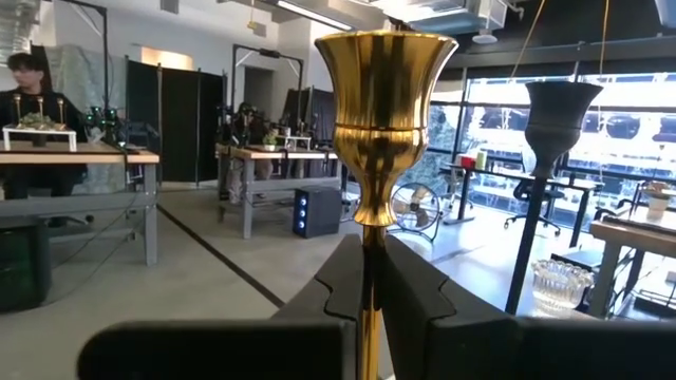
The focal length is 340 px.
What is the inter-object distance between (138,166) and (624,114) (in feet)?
16.147

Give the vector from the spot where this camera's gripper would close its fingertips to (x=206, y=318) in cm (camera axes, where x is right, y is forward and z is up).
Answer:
(-82.4, 196.0, -74.2)

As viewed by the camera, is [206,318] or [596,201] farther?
[596,201]

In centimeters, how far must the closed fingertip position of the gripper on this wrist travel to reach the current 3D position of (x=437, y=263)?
321.0

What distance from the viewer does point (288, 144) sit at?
3.831 metres

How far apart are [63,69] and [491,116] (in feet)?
17.795

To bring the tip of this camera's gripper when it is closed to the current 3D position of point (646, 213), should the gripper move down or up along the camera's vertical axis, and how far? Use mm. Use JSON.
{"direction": "down", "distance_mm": 93}

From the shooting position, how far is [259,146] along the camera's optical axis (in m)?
3.689

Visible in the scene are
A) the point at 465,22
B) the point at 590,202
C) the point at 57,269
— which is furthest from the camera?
the point at 465,22

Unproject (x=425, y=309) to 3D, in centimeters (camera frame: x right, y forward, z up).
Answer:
(1.5, 6.2, -2.1)

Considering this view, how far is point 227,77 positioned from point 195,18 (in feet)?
3.090

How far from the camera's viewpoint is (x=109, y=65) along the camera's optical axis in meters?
4.504

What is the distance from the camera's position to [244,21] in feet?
17.740

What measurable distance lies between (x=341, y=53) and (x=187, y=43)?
232.97 inches

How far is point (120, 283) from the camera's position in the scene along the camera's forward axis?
237.7 cm

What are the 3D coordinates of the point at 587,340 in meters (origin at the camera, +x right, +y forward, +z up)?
(0.026, 0.035, -0.015)

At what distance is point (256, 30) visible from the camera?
17.882ft

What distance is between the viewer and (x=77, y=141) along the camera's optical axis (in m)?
2.610

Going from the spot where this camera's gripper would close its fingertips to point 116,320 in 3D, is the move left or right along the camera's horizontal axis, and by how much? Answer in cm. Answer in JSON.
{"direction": "left", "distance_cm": 130.8}

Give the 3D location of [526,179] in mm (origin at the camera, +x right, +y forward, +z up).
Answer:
(2190, 3999, 156)

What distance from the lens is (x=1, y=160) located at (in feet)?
6.362

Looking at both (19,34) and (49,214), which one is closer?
(49,214)

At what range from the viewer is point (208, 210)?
4371 millimetres

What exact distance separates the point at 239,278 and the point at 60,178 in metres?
1.581

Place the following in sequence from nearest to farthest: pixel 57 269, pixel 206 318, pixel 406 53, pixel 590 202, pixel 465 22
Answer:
pixel 406 53
pixel 206 318
pixel 57 269
pixel 590 202
pixel 465 22

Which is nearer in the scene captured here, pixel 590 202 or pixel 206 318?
pixel 206 318

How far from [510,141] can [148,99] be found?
4990mm
